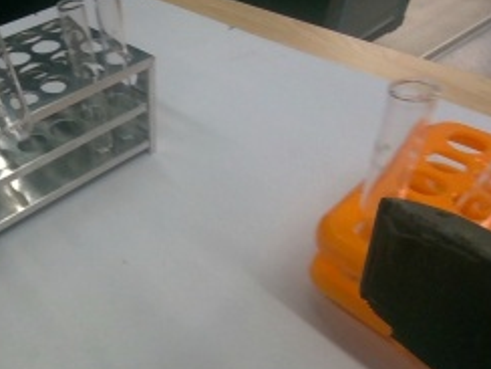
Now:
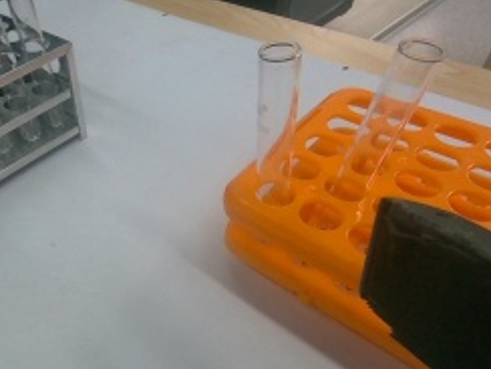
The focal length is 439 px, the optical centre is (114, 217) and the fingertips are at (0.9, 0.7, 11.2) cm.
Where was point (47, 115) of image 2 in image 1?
[120, 128]
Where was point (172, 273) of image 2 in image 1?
[245, 301]
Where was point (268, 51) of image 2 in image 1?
[399, 88]
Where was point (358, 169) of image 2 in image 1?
[465, 212]
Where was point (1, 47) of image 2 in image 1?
[83, 57]
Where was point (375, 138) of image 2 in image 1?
[488, 182]
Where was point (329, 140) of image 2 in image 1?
[427, 177]
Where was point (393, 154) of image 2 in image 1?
out of view
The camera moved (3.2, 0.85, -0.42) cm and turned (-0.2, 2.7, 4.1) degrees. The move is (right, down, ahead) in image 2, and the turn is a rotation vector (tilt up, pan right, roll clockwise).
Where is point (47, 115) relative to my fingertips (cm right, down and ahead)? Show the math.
Same point in image 1: (120, 128)
Lens distortion: small
Without the rotation = (120, 128) rotated by (0.2, -2.7, -4.1) degrees = (93, 127)
Parallax in x = 93 - 47 = 46 px
Pixels from centre = 93 - 114 = -21 px
Depth = (focal length * move right - pixels from centre * move ahead) / parallax = (439 * 3.2 - (-21) * (-0.42)) / 46 = (1404.8 - 8.82) / 46 = 1395.98 / 46 = 30.3 cm
Right of the camera = (x - centre x) * depth / focal length = (47 - 114) * 30.3 / 439 = -4.6 cm
Down from the camera = (y - centre y) * depth / focal length = (115 - 217) * 30.3 / 439 = -7.0 cm
From the fingertips = (right, down, depth) - fingertips = (-4.6, -7.0, 30.3) - (0.9, 0.7, 11.2) = (-5.5, -7.7, 19.1) cm
Would the fingertips close on that exact spot? no
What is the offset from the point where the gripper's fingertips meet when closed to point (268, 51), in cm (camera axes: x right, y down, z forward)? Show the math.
Same point in image 1: (399, 88)
Lens distortion: small
Without the rotation = (399, 88) rotated by (0.2, -2.7, -4.1) degrees = (361, 71)
Parallax in x = 361 - 268 = 93 px
Pixels from centre = 361 - 114 = 247 px
Depth = (focal length * move right - pixels from centre * move ahead) / parallax = (439 * 3.2 - 247 * (-0.42)) / 93 = (1404.8 - (-103.74)) / 93 = 1508.54 / 93 = 16.2 cm
Right of the camera = (x - centre x) * depth / focal length = (268 - 114) * 16.2 / 439 = 5.7 cm
Down from the camera = (y - centre y) * depth / focal length = (51 - 217) * 16.2 / 439 = -6.1 cm
From the fingertips = (right, down, depth) - fingertips = (5.7, -6.1, 16.2) - (0.9, 0.7, 11.2) = (4.8, -6.8, 5.0) cm
Would the fingertips close on that exact spot? no
